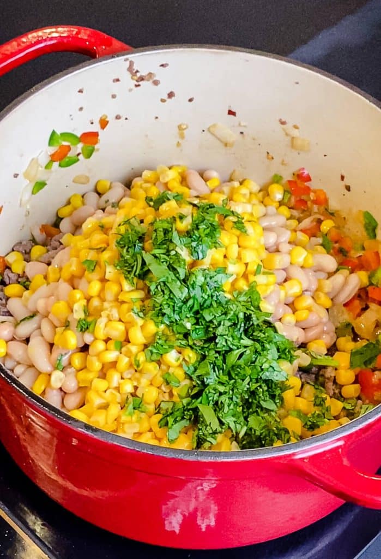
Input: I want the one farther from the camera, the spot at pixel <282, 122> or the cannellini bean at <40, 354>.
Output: Farther: the spot at pixel <282, 122>
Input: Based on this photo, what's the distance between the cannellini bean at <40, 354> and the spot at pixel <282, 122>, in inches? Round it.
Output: ~7in
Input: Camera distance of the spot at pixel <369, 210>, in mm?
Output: Estimated at 482mm.
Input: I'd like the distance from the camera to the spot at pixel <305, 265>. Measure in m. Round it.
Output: Around 0.47m.
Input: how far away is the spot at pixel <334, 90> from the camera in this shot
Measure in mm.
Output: That's 459mm.
